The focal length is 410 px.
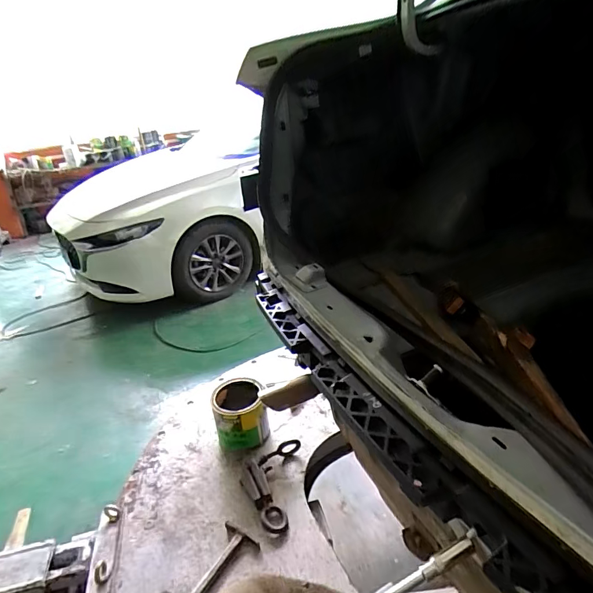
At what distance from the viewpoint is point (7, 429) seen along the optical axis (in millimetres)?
2117

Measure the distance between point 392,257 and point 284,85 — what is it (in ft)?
1.889

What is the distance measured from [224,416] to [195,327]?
172.6cm

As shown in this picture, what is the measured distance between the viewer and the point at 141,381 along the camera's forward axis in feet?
8.003

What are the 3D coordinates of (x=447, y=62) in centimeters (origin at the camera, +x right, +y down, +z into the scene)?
(35.4, -54.8, 96.9)

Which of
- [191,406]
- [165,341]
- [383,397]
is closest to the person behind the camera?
[383,397]

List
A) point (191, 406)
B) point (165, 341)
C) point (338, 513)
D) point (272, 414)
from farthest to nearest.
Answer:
point (165, 341) → point (338, 513) → point (191, 406) → point (272, 414)

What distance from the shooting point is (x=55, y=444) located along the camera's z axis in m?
1.999

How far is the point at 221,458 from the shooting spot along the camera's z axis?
120.6 centimetres

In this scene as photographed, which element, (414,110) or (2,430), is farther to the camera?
(2,430)

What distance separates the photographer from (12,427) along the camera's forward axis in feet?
6.996

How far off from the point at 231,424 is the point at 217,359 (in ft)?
4.809

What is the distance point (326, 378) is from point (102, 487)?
1719 millimetres

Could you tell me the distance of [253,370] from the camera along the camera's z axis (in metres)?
1.619

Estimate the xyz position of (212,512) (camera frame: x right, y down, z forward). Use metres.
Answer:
(-0.214, 0.551, 1.055)

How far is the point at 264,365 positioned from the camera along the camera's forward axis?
1627 millimetres

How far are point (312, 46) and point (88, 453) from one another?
1.950m

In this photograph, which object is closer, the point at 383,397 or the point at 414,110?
the point at 383,397

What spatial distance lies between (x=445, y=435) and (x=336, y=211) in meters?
0.934

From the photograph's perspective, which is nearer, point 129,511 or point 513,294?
point 513,294

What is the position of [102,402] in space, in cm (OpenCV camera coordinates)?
(-108.0, 59.0, 230.3)

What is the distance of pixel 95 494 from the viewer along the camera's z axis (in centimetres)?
178.0

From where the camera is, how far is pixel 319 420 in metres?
1.311
